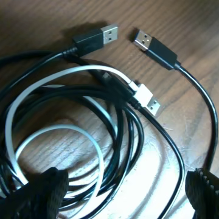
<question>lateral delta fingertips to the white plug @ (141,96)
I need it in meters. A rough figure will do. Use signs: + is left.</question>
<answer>-0.01</answer>
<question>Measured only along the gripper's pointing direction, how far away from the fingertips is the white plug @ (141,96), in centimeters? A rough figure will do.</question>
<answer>7</answer>
